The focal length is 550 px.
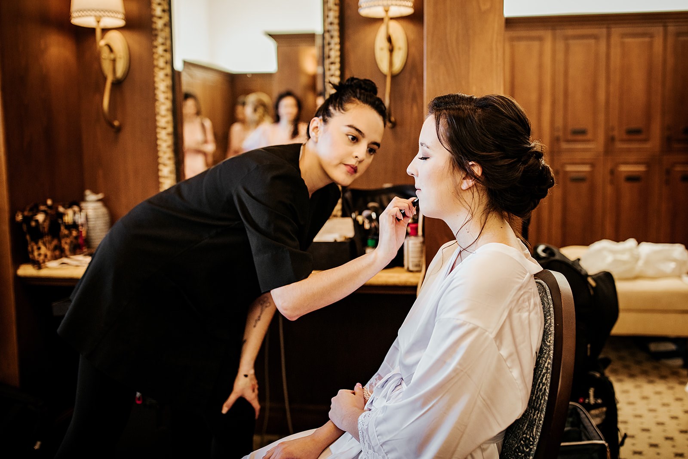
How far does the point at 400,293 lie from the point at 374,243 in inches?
9.5

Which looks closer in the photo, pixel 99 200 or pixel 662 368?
pixel 99 200

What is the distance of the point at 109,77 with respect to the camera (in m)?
2.55

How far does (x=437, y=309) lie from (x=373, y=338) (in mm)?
1325

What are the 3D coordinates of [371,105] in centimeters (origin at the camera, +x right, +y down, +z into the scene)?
(7, -34, 150)

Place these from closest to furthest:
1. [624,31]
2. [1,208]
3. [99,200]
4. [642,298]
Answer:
1. [1,208]
2. [99,200]
3. [642,298]
4. [624,31]

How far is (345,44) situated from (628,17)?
3366mm

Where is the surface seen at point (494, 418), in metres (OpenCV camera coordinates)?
(0.26, 0.32, 0.94)

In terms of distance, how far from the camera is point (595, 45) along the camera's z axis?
15.4ft

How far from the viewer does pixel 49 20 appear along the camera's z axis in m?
2.41

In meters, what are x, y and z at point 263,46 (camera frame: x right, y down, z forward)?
(-0.36, -0.83, 2.50)

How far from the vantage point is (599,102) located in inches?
189

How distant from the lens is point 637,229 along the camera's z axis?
4.92 metres

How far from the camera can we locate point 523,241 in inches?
49.6

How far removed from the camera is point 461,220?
1170mm

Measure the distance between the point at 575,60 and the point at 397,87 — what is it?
9.93 feet

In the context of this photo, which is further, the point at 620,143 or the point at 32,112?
the point at 620,143

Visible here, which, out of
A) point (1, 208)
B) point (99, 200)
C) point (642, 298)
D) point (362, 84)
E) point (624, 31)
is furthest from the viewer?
point (624, 31)

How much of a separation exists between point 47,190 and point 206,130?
0.74 m

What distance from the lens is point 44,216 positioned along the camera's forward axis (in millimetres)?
2303

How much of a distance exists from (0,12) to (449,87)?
69.1 inches

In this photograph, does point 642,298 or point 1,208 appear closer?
point 1,208

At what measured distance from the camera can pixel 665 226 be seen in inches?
192
